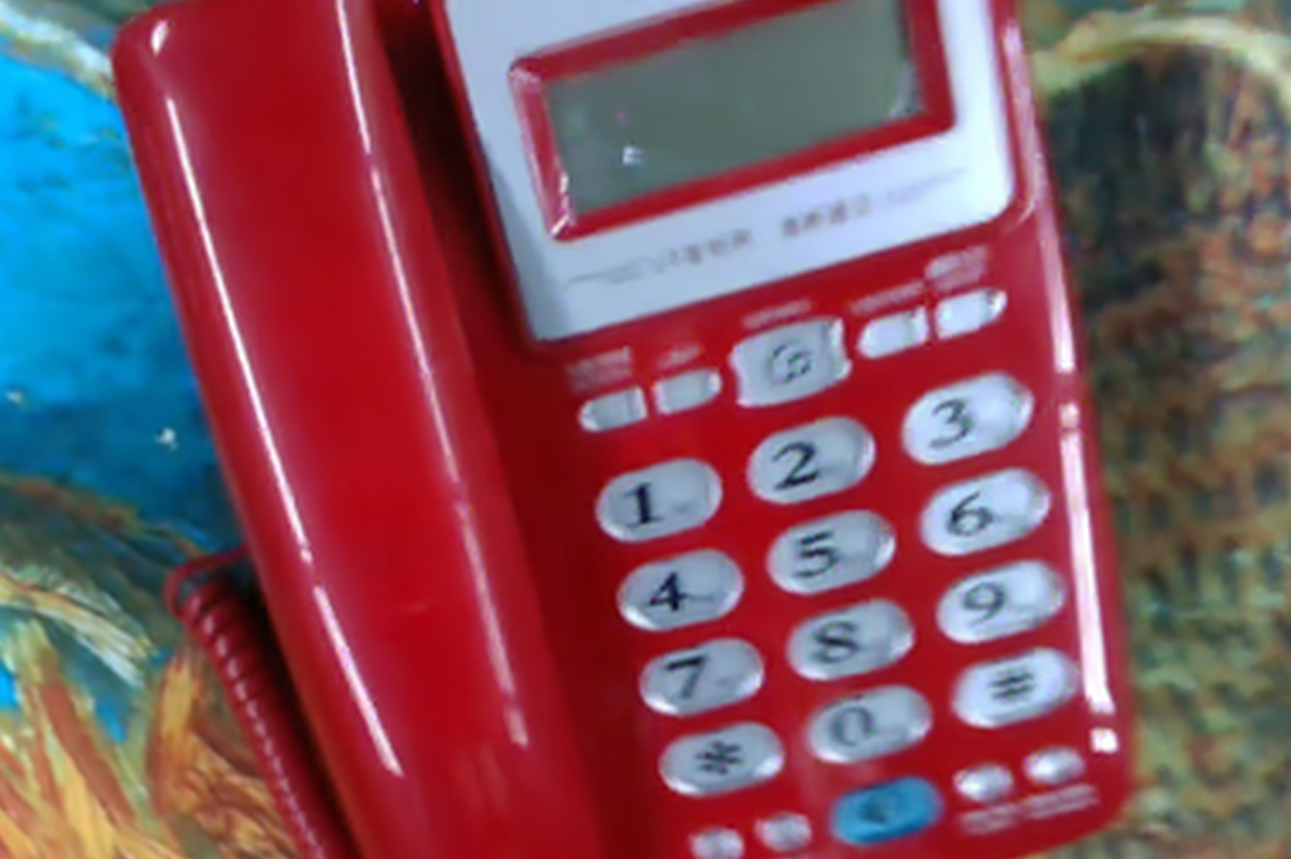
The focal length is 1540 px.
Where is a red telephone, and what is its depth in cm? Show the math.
Pixel: (614, 241)
Opposite edges: (238, 511), (1072, 337)
Apparent size = sqrt((1072 - 238)^2 + (511 - 337)^2) = 852 px
Real size ≈ 16.1 cm
Depth = focal length * real size / apparent size = 1540 * 16.1 / 852 = 29.1 cm
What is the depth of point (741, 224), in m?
0.284
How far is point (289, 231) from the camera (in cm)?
27.4
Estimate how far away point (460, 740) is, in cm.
29.0
